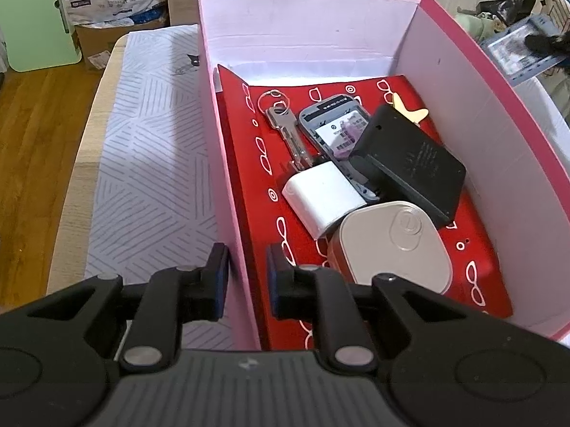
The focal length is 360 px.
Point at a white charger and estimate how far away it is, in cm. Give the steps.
Position in the image: (323, 198)
Edges: (296, 214), (346, 178)
Size in the image = √((346 − 296)² + (214 − 178)²) = 62 px
Real size ≈ 4.5 cm
Distance from the camera = focal length × real size ÷ size in the image = 360 × 4.5 ÷ 62 = 26.1 cm
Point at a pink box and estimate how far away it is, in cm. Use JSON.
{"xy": [494, 101], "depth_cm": 22.4}
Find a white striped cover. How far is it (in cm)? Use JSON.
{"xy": [152, 158], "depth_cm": 28.6}
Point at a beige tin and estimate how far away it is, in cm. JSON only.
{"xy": [392, 246], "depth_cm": 21.8}
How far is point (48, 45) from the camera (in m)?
1.37
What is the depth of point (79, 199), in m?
0.27
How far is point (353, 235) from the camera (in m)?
0.22
